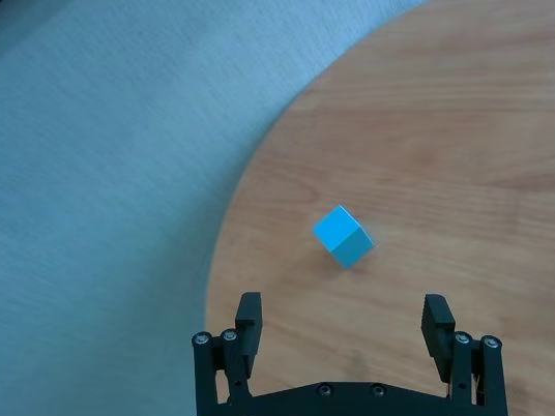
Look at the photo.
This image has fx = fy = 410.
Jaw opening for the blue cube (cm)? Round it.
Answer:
4 cm
